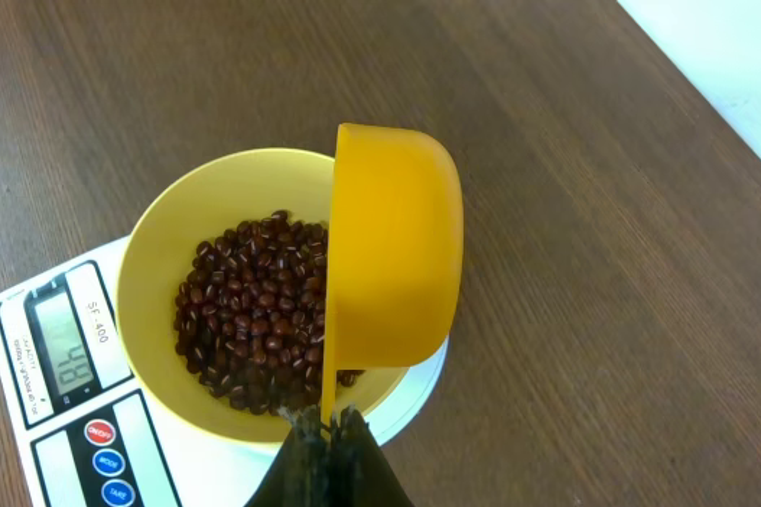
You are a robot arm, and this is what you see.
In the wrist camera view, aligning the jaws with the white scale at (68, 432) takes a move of 125mm to the left and 92mm down.
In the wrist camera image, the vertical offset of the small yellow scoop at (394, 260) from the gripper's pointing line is 28mm up.
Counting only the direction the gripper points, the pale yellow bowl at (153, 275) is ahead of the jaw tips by 100mm.
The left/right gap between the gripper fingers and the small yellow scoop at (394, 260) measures 13mm to the right.
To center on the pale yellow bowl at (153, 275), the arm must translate left.
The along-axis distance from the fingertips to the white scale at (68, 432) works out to 91mm.
